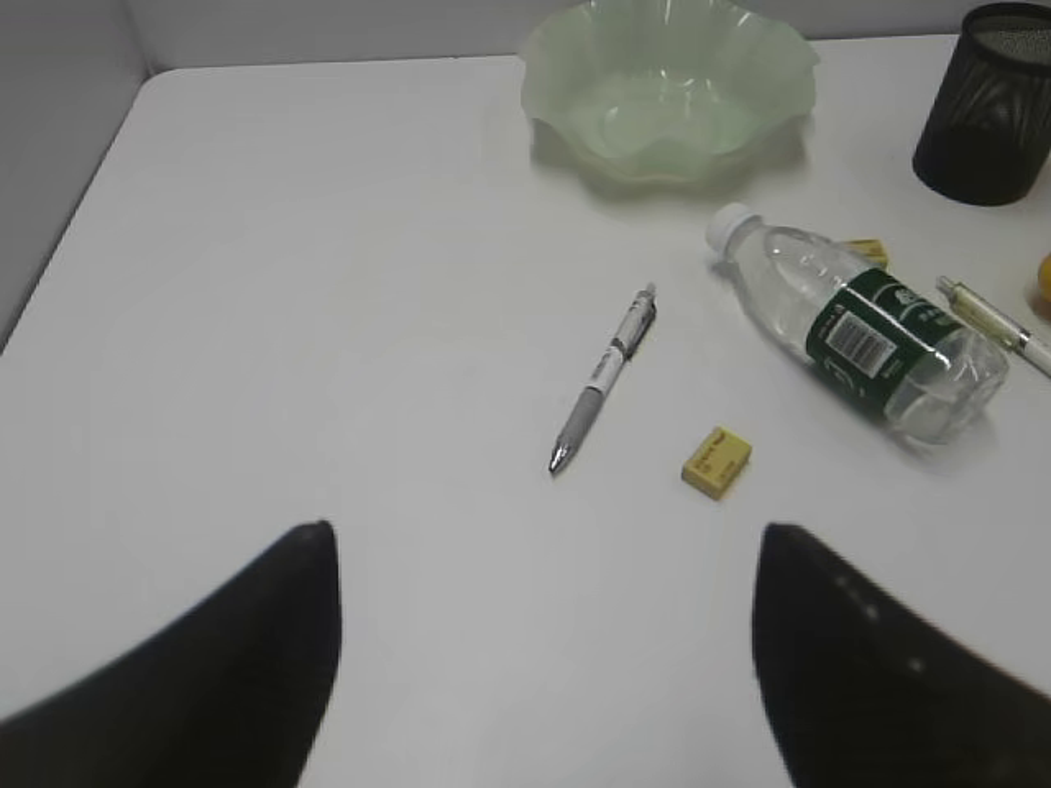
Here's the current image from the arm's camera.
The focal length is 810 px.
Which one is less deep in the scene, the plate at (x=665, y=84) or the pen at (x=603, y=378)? Closer: the pen
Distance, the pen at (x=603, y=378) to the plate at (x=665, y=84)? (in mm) About 312 mm.
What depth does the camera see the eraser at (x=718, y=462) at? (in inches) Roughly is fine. About 16 in from the camera.
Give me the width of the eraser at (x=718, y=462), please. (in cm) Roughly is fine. I'd estimate 2 cm.
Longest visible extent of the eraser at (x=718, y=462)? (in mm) I'd say 35 mm.
